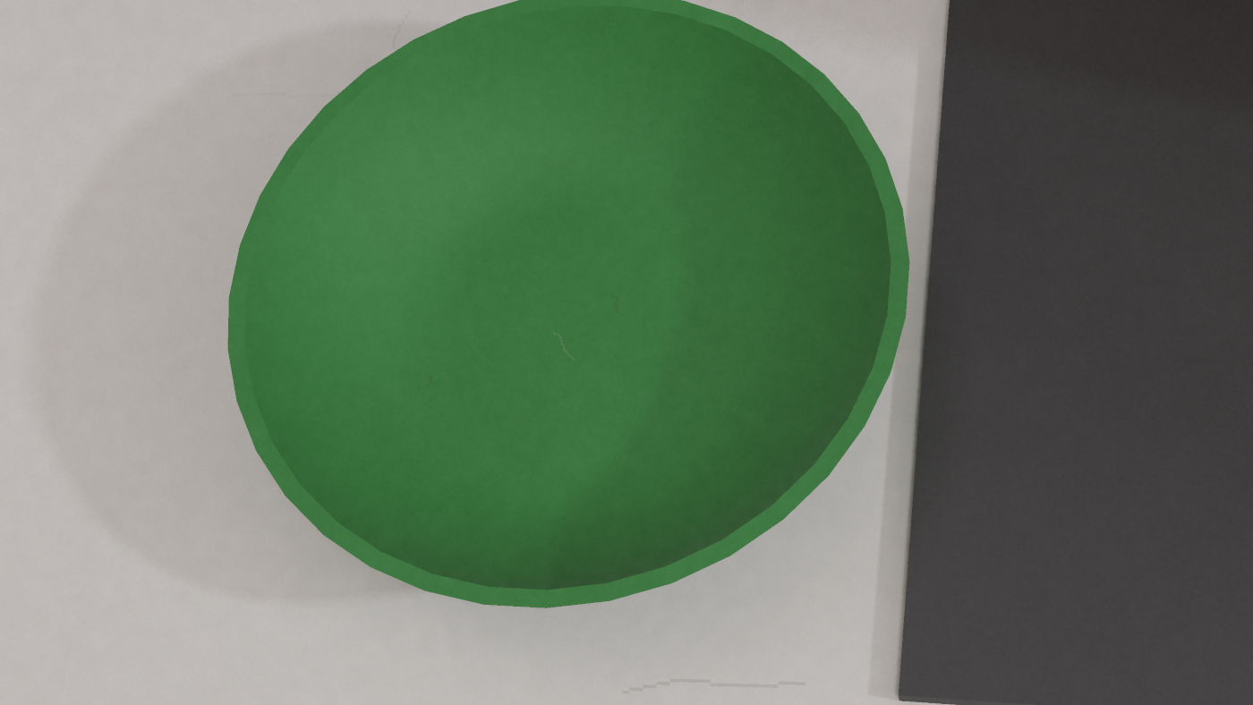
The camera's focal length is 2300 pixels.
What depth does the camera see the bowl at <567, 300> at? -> 40.3 cm.
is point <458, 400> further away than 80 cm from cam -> No.
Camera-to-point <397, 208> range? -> 41.1 cm.
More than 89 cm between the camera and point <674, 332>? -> No.
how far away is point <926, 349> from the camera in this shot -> 38.9 cm.
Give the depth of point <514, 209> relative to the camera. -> 41.3 cm.
